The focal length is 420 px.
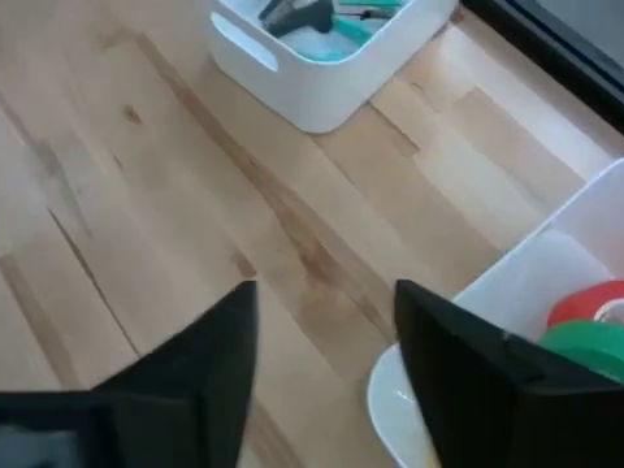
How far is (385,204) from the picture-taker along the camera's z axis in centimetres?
28.8

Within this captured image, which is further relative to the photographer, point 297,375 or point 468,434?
point 297,375

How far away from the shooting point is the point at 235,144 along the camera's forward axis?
302 mm

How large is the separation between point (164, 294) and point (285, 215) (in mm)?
92

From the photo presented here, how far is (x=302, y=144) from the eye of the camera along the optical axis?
0.995 feet

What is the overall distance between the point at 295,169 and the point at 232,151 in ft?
0.156

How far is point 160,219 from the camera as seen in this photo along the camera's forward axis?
0.916 ft

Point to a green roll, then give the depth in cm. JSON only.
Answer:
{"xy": [618, 350], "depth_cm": 18.1}

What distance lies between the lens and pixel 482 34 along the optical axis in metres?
0.346

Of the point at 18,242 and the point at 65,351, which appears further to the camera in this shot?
the point at 18,242

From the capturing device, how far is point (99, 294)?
0.852ft

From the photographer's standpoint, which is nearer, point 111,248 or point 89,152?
point 111,248

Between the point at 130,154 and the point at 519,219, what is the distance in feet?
0.892

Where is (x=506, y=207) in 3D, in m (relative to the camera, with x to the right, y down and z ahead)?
(0.131, -0.018, 0.290)

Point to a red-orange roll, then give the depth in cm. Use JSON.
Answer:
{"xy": [618, 308], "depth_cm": 21.5}

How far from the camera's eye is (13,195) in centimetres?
28.2

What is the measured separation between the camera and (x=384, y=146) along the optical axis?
0.305 meters

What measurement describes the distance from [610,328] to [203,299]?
211 mm

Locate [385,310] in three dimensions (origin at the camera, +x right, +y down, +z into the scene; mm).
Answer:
(45, 47, 262)
